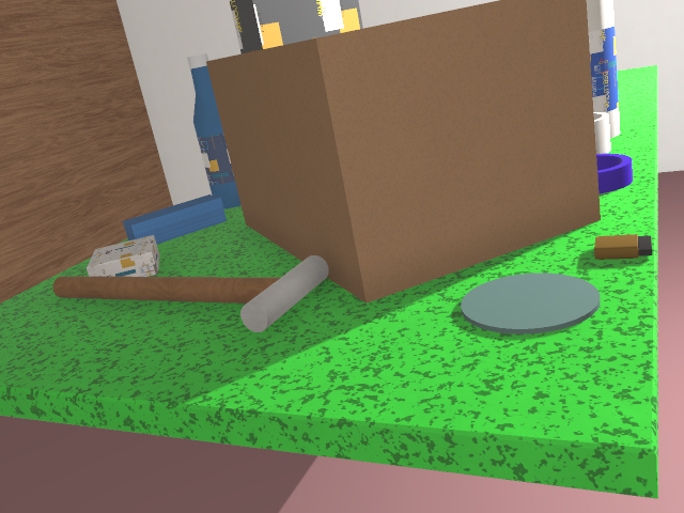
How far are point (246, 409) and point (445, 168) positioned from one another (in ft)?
0.881

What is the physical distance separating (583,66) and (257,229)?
434 mm

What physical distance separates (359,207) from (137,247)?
354 mm

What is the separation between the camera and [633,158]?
0.844 metres

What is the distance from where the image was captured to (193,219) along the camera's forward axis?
91.4 cm

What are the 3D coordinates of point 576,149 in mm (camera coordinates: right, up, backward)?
(219, 100, -619)

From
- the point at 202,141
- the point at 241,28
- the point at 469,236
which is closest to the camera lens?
the point at 469,236

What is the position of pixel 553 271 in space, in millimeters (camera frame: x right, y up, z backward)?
(176, -13, -553)

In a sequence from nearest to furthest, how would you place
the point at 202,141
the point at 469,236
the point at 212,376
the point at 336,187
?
the point at 212,376, the point at 336,187, the point at 469,236, the point at 202,141

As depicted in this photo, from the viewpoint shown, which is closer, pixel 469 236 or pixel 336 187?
pixel 336 187

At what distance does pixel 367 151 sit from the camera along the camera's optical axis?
532 millimetres

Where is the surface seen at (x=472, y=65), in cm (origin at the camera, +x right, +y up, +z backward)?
(11.0, 16.0, -55.4)

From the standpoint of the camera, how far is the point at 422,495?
5.059ft

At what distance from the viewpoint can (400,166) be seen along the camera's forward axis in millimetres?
547

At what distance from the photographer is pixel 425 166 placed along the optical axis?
1.828ft

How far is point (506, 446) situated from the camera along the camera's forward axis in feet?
1.175

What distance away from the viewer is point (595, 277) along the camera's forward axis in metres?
0.527

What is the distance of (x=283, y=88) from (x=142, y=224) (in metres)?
0.372

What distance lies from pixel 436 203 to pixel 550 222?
0.130 metres

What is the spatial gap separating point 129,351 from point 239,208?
0.466m

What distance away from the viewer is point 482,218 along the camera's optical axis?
1.945ft
